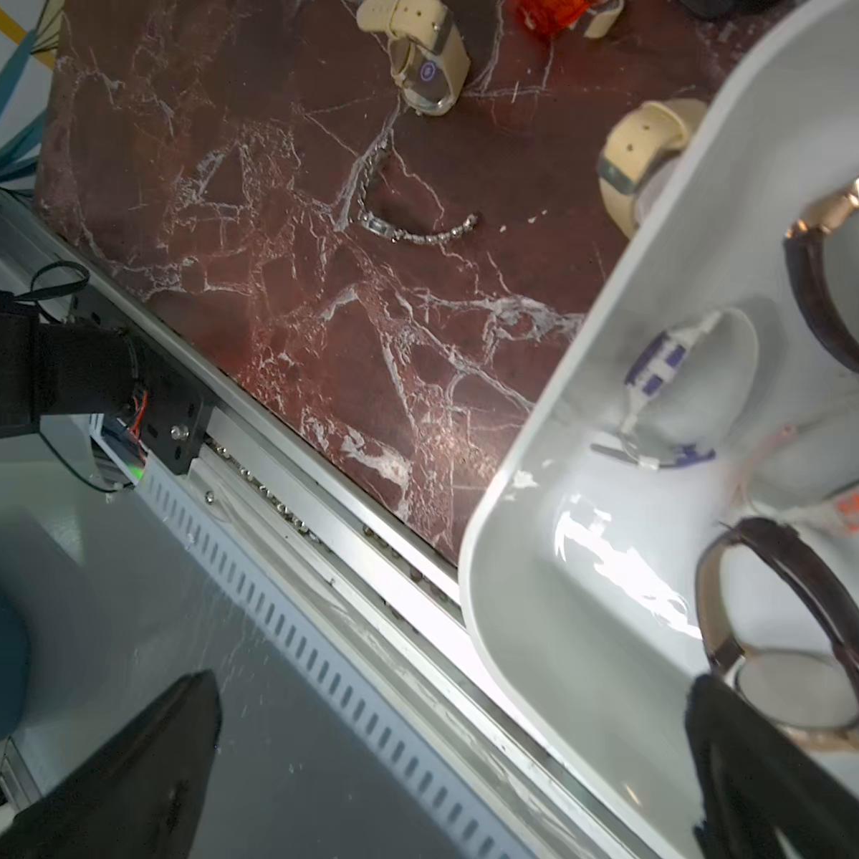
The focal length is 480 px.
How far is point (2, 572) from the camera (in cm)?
54.3
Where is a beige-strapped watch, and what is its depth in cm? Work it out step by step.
Pixel: (653, 132)
Opposite edges: (609, 135), (659, 166)
Size in pixels = sqrt((659 - 609)^2 + (166 - 135)^2) = 59 px
Physical size ≈ 1.7 cm
Distance = focal length * physical size / size in pixels = 480 * 1.7 / 59 = 13.8 cm
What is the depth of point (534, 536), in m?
0.231
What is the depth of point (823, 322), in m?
0.165
